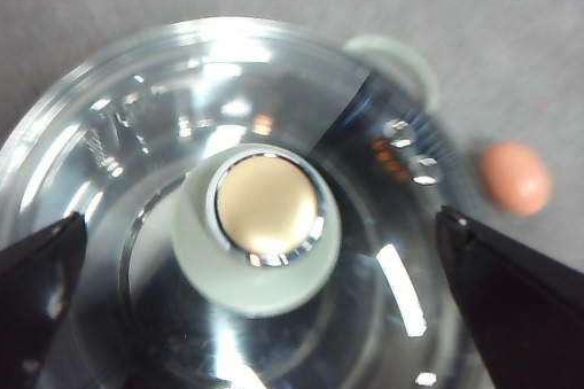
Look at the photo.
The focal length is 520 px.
- the egg range from camera: 39.7 centimetres
- width across the knob: 3.9 centimetres
